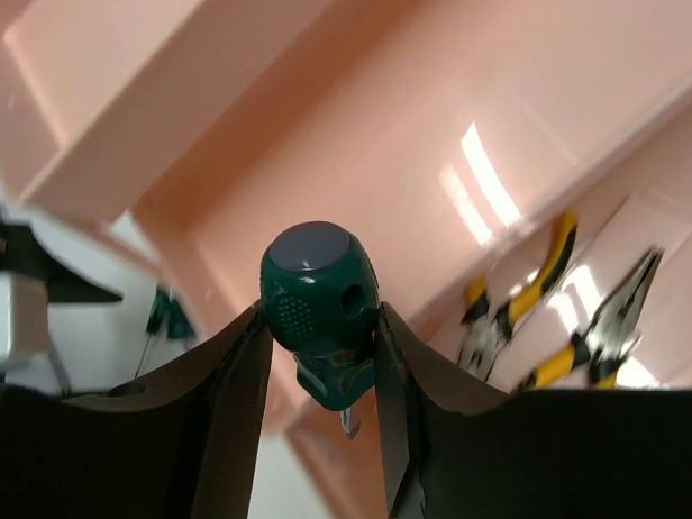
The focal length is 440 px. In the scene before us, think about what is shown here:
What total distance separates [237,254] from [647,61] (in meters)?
0.221

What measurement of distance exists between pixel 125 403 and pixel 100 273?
1.525 ft

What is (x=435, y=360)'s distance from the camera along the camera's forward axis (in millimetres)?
95

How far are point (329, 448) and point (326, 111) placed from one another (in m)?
0.187

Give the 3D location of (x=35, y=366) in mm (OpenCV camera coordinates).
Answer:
(-340, 117, 472)

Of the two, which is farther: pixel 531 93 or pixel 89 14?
pixel 89 14

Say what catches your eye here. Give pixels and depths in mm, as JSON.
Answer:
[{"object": "salmon-pink toolbox", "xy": [376, 134], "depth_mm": 234}, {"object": "stubby dark-green screwdriver", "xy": [321, 296], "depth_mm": 116}]

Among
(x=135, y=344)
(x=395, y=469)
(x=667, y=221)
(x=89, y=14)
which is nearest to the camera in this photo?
(x=395, y=469)

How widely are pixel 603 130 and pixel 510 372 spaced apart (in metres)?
0.169

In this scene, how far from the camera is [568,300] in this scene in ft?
0.957

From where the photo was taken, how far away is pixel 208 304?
0.229m

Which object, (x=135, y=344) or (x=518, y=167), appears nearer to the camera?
(x=518, y=167)

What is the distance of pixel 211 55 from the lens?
170mm

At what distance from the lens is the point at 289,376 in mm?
227

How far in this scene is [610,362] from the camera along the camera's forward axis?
27.0 cm

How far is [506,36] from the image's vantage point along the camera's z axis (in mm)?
216

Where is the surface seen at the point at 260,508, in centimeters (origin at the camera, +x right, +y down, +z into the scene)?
(-7.2, 20.7, 36.1)

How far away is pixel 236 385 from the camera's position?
0.090 metres
